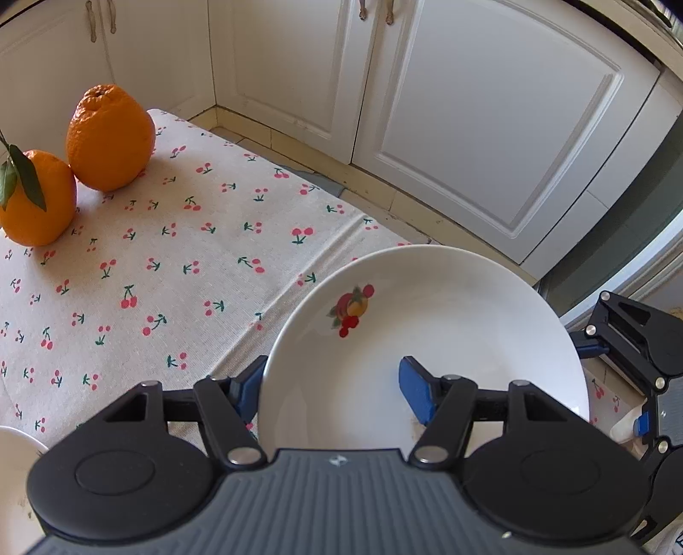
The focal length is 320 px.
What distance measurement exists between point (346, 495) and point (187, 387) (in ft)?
0.444

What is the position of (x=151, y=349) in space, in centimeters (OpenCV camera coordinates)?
(-10.9, 3.6, 16.0)

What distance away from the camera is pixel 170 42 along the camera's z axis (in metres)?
0.676

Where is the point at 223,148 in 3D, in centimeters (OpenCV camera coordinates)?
(-10.2, -12.4, 25.3)

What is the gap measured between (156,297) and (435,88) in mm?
698

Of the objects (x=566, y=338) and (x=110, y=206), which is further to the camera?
(x=110, y=206)

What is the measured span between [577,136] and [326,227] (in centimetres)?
61.8

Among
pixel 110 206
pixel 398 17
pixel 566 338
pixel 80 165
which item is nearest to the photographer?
pixel 566 338

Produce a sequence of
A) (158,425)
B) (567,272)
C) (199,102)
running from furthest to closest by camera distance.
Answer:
(199,102) → (567,272) → (158,425)

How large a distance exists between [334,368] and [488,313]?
0.310 ft

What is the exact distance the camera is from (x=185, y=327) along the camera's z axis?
0.170m

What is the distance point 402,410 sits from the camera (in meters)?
0.149

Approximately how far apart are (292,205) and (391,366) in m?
0.135

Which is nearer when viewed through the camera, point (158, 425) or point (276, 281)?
point (158, 425)

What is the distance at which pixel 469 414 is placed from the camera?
0.076m

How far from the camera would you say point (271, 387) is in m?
0.125

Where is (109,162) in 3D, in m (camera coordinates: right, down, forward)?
(-0.179, -0.097, 0.187)

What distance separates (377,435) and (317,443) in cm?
2.9

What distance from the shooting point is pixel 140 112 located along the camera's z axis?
0.631 ft

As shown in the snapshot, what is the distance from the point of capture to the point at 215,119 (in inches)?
42.76

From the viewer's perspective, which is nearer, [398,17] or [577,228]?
[398,17]

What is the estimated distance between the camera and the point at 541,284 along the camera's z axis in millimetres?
807

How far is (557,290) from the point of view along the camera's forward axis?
74.4 centimetres
